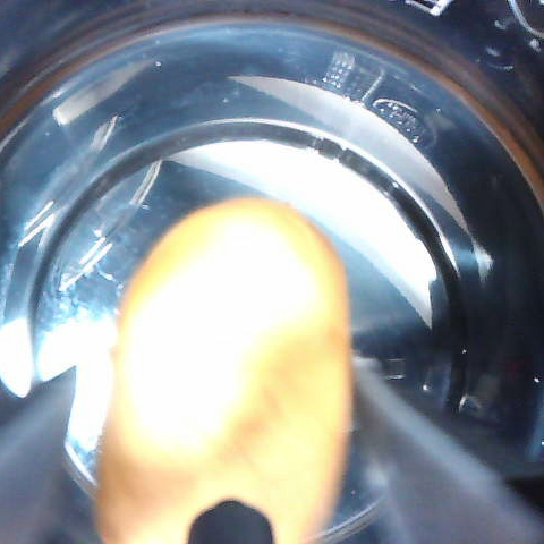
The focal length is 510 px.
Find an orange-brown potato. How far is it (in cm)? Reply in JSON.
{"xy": [231, 407], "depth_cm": 8.5}
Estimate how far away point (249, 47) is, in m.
0.162
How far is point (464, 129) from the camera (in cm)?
16.4
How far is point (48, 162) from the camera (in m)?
0.163
